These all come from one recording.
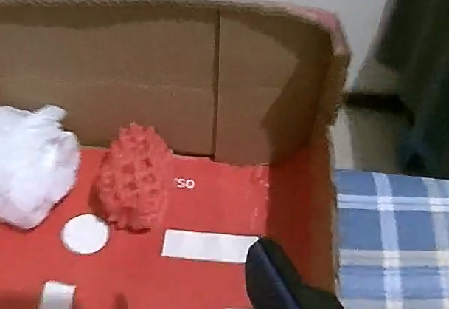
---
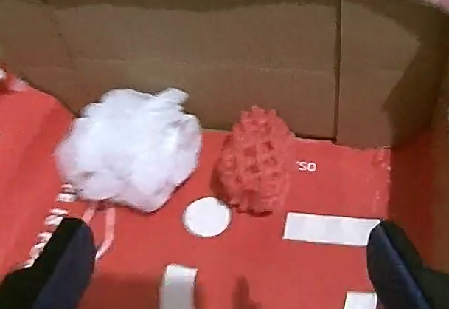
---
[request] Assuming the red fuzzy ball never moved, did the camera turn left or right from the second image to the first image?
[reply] right
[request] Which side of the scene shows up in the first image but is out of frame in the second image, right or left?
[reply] right
